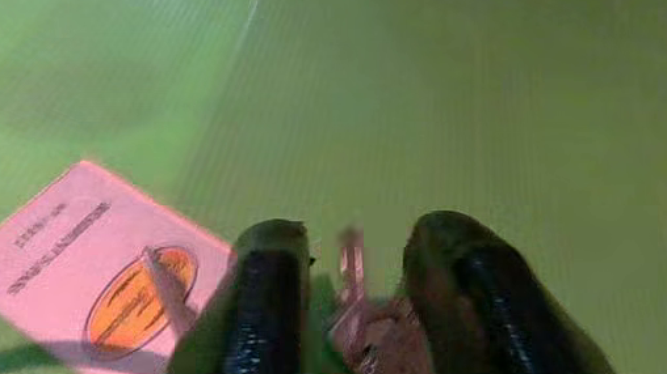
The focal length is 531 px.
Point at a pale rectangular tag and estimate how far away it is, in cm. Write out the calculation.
Pixel: (87, 276)
Endpoints: (43, 348), (153, 198)
Size in the image = √((153 − 43)² + (348 − 198)²) = 186 px
Real size ≈ 5.4 cm
Depth = focal length × real size / size in the image = 531 × 5.4 / 186 = 15.4 cm
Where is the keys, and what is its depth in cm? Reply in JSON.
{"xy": [372, 341], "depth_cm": 15.2}
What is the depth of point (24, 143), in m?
0.18
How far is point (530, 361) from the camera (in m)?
0.06
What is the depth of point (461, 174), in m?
0.21
